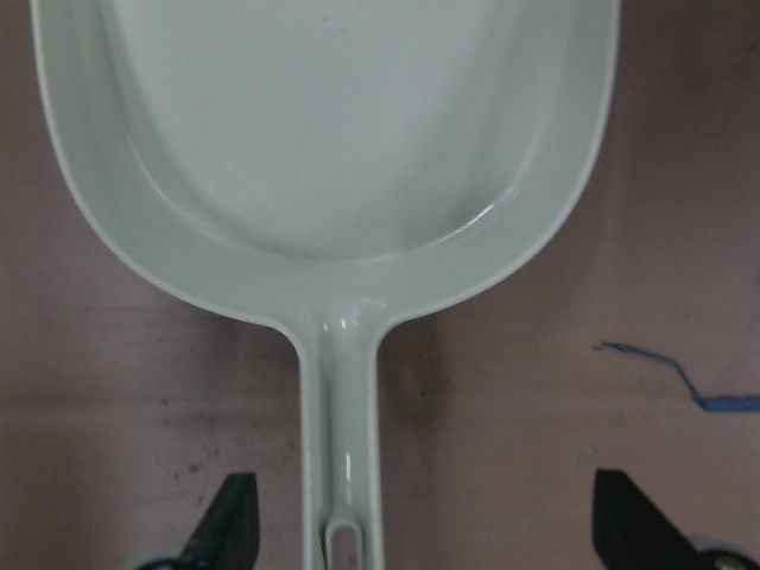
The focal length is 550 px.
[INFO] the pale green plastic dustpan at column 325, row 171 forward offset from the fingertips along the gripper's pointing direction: 11.2 centimeters
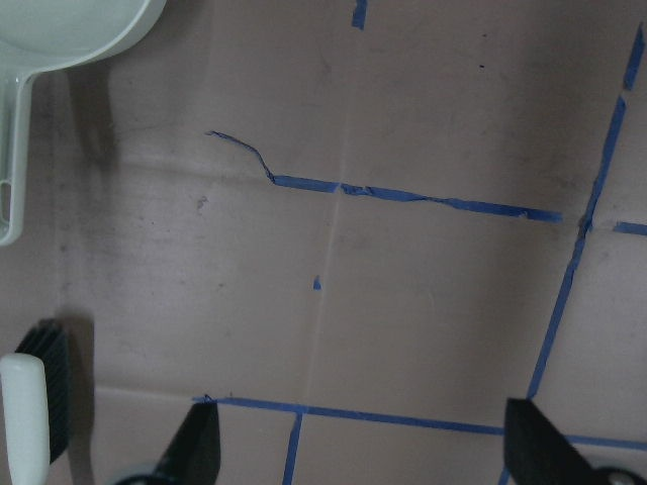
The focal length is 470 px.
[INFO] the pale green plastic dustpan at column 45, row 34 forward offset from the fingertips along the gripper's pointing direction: 24.6 centimeters
